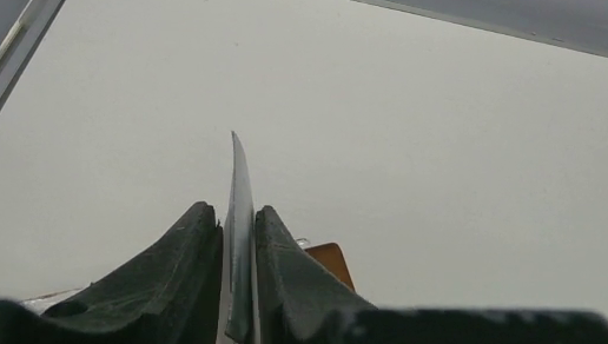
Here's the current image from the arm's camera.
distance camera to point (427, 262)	31.4cm.
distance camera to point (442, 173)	34.3cm.
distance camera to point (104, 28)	36.1cm.
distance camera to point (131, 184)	30.9cm.
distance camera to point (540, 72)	39.4cm.
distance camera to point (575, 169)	35.9cm.
